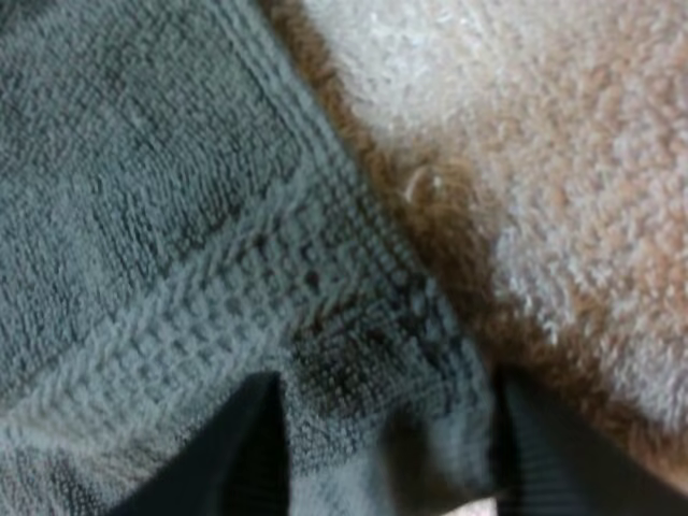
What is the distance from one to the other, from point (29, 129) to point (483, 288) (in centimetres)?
11.1

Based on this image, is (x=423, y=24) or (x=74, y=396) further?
(x=74, y=396)

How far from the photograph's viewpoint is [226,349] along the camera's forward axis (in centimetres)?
14.2

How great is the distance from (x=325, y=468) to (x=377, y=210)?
0.194 ft

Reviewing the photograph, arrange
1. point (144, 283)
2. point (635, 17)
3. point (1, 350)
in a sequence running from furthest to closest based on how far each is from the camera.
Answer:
point (1, 350)
point (144, 283)
point (635, 17)

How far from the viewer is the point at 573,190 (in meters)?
0.11

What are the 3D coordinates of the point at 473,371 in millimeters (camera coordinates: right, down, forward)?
(23, 19, 123)

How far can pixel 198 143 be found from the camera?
13.6cm

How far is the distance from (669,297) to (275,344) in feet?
0.24

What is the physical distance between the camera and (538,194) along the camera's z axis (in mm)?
110

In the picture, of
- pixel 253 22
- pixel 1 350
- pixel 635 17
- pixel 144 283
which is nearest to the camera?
pixel 635 17

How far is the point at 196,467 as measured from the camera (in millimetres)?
84

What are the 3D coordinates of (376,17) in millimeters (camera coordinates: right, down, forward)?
(4, -42, 111)

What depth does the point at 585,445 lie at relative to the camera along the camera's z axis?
84 millimetres

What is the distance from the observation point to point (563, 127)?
0.10 m

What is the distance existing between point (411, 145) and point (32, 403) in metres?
0.12

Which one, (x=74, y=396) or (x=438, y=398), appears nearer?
(x=438, y=398)

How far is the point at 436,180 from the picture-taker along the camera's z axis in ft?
0.39

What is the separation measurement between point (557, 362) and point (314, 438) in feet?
0.18

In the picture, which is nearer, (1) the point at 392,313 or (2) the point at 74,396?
(1) the point at 392,313

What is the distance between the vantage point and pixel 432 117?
114 mm

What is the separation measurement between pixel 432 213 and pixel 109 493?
123mm

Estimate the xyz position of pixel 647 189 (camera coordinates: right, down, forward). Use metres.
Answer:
(0.046, -0.012, 0.103)
